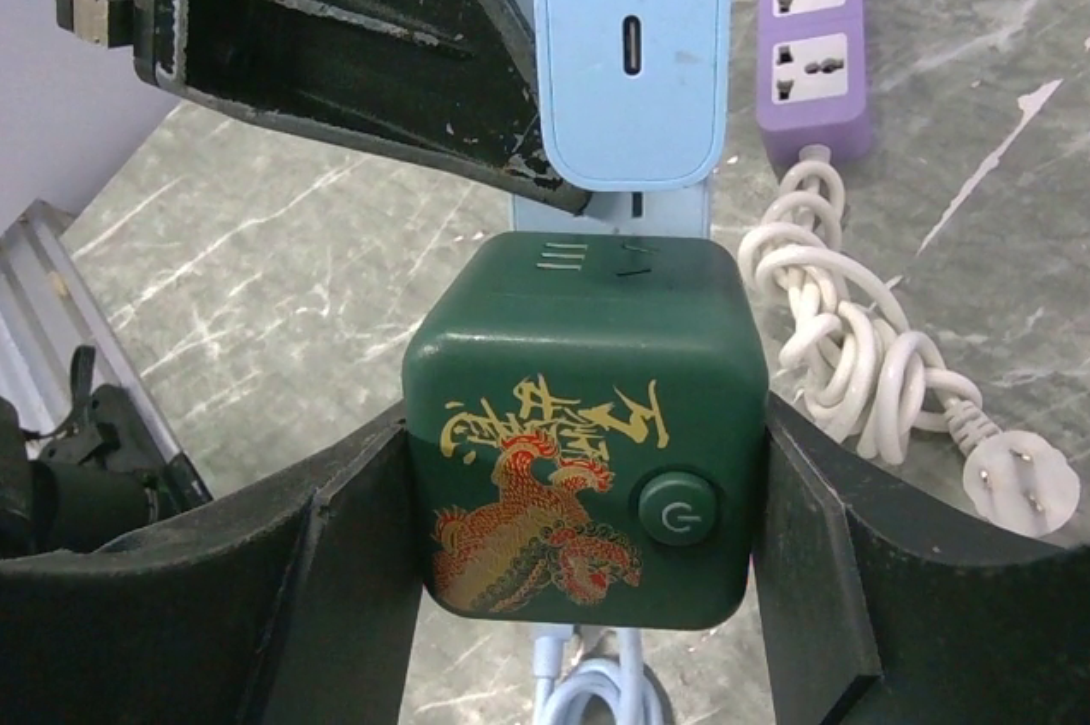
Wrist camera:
How wide is the dark green socket cube from the gripper's point of view?

Approx. 54 millimetres

Could you estimate how far the dark green socket cube is from the camera?

Approx. 108 millimetres

Work out how far the purple power strip is from the camera's viewpoint.

Approx. 336 millimetres

